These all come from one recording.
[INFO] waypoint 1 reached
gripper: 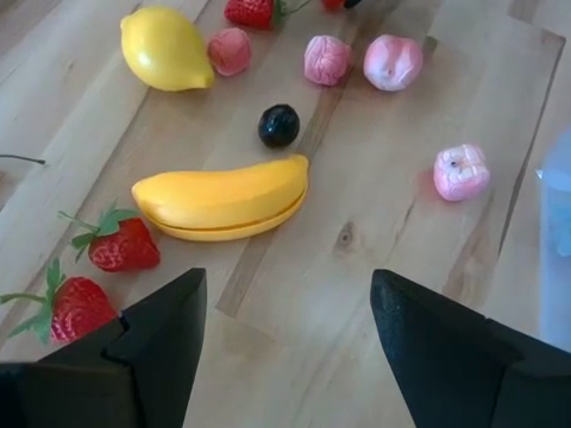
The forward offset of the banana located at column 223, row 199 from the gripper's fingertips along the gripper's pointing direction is 3 inches.
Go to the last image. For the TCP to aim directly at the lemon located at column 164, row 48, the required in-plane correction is 2 inches to the left and 3 inches up.
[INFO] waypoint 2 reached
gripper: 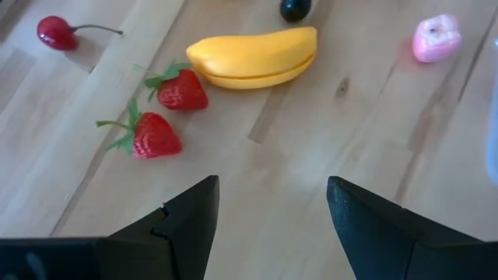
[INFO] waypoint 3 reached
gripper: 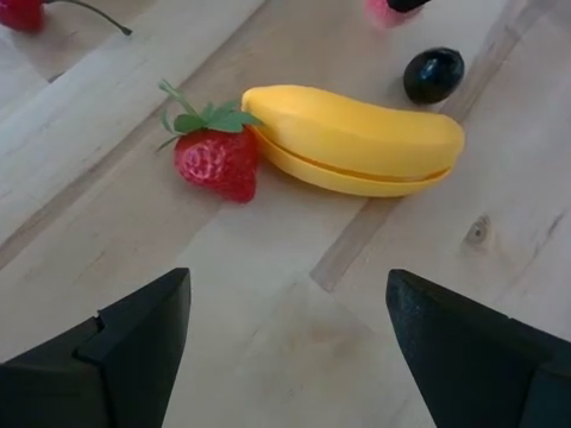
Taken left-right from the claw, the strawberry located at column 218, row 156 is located 1 inch to the left.
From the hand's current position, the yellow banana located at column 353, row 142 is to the right.
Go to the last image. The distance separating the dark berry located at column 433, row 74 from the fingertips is 5 inches.
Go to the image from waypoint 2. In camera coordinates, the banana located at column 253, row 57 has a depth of 6 inches.
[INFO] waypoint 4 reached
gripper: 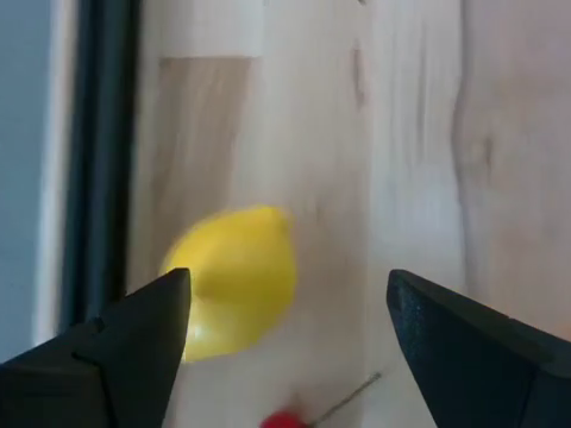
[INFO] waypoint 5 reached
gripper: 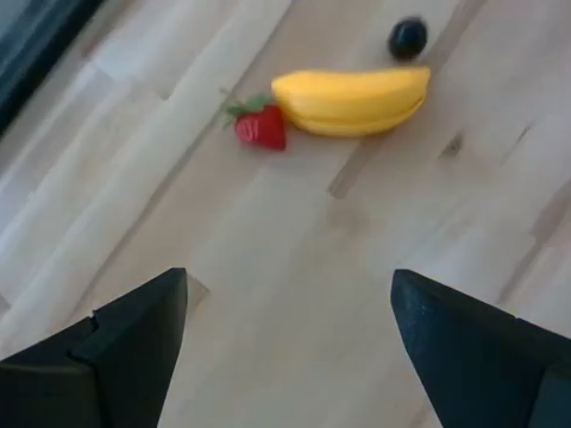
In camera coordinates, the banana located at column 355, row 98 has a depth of 9 inches.
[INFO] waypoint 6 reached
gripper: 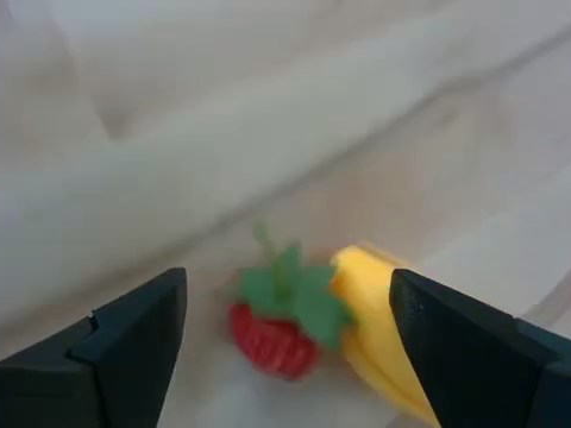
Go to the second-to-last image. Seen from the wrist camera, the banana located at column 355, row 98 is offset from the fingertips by 2 inches to the right.
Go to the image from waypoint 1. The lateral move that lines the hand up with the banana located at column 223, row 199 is 1 inch to the left.
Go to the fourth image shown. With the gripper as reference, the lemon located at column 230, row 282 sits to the left.
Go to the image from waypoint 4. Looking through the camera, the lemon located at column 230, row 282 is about 5 inches away.
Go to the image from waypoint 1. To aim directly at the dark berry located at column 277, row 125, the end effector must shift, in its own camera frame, up.
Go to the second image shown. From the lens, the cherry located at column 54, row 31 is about 7 inches away.
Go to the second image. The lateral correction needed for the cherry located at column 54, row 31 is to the left.
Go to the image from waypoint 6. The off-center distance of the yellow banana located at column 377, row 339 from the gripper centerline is 1 inch to the right.
